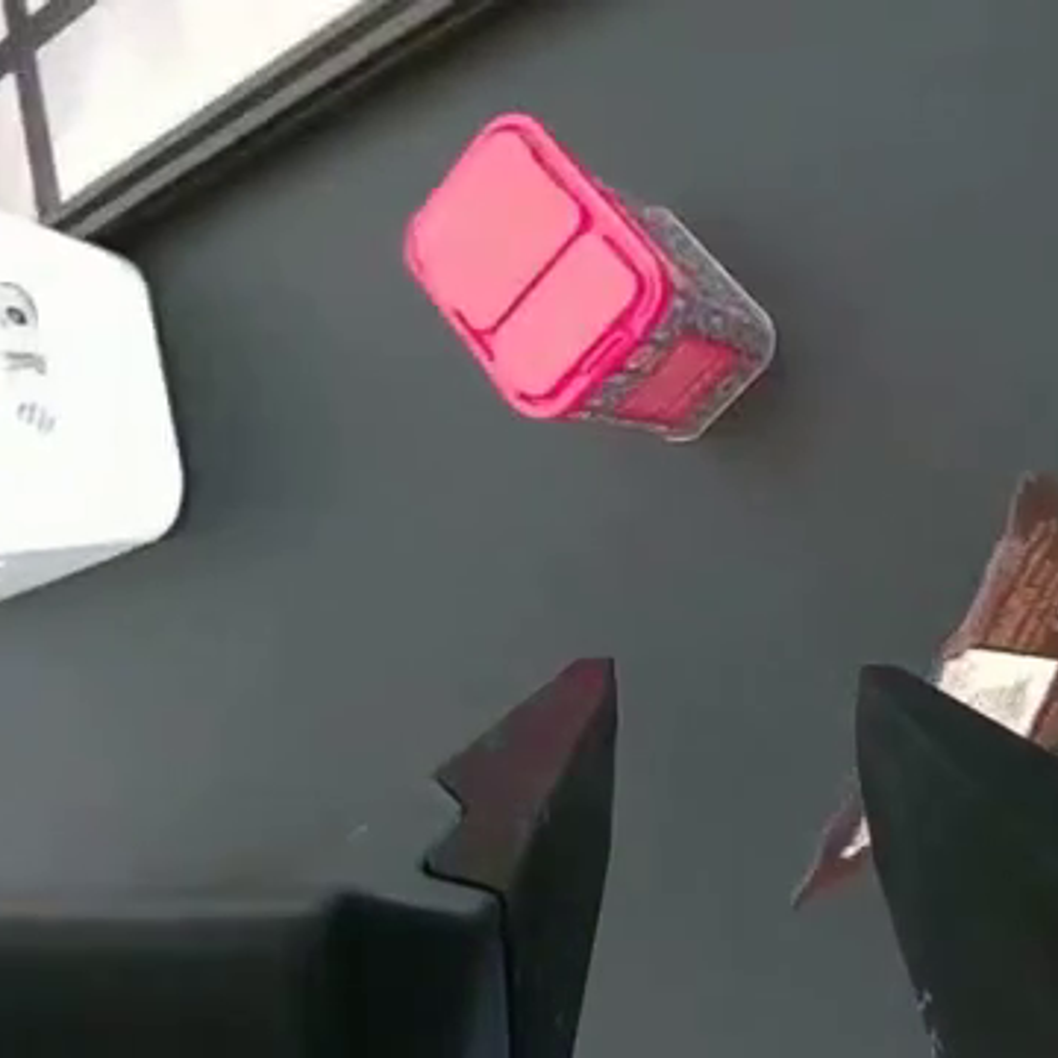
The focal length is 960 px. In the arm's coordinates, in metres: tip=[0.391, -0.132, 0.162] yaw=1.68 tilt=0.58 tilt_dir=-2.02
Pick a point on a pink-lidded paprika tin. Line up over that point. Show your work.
Pink-lidded paprika tin: pixel (580, 280)
Spot straight below the gripper: (1001, 569)
Gap right in the image ≈ -0.077 m
Gap up in the image ≈ 0.069 m
Image right, in the arm's axes = (cos(yaw), sin(yaw)) = (cos(1.68), sin(1.68)) = (-0.109, 0.994)
Image up, in the arm's axes = (-sin(yaw), cos(yaw)) = (-0.994, -0.109)
Move = gap right * image right + gap up * image up = -0.077 * (-0.109, 0.994) + 0.069 * (-0.994, -0.109) = (-0.060, -0.084) m
New position = tip + move = (0.391, -0.132) + (-0.060, -0.084) = (0.331, -0.216) m
Distance to move = sqrt((-0.060)^2 + (-0.084)^2) = 0.103 m
Lined up already (within 0.02 m)? 0.103 >= 0.02, so no
